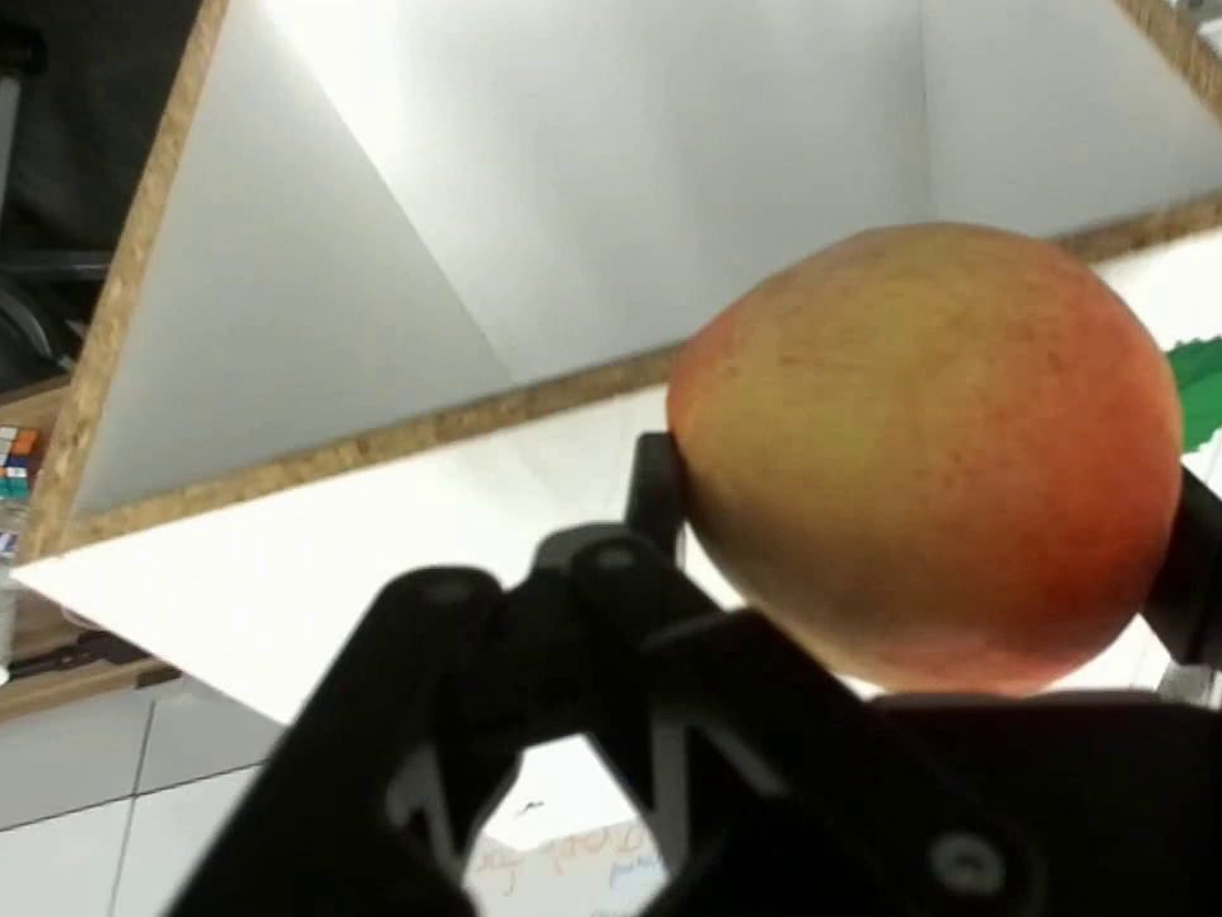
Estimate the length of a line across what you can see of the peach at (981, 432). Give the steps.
True size ≈ 7.1 cm
Edges: (745, 598), (1140, 322)
Apparent size = √((1140 − 745)² + (598 − 322)²) = 482 px
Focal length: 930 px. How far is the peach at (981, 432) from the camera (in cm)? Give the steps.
Distance from the camera = focal length × true size / apparent size = 930 × 7.1 / 482 = 13.7 cm
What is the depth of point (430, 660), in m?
0.098
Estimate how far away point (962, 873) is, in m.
0.066
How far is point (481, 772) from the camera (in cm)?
10.8
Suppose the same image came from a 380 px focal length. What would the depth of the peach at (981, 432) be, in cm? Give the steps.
Distance from the camera = focal length × true size / apparent size = 380 × 7.1 / 482 = 5.6 cm
